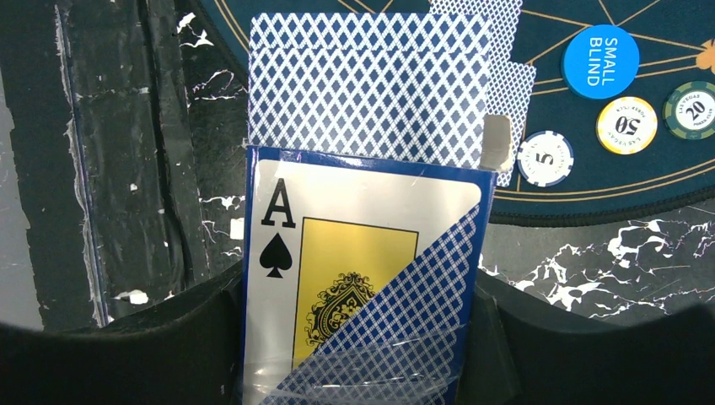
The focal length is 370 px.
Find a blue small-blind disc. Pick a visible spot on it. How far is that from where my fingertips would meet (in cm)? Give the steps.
Where the fingertips would meet: at (353, 253), depth ≈ 14.9 cm
Blue small-blind disc: at (602, 56), depth ≈ 25.0 cm
Forward = object depth − fingertip depth = 25.0 − 14.9 = 10.1 cm
Right of the fingertips ≈ 17.1 cm
Down from the fingertips ≈ -12.2 cm
Distance = √(forward² + right² + down²) = √(10.1² + 17.1² + (-12.2)²) = 23.3 cm
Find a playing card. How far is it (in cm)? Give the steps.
Position in the image: (348, 215)
Edge pixels: (245, 275), (472, 282)
Size in the image = √((472 − 245)² + (282 − 275)²) = 227 px
True size ≈ 6.1 cm
Depth = focal length × true size / size in the image = 370 × 6.1 / 227 = 9.9 cm
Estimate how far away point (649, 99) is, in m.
0.254
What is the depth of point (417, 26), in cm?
9.2
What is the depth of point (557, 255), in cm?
27.2
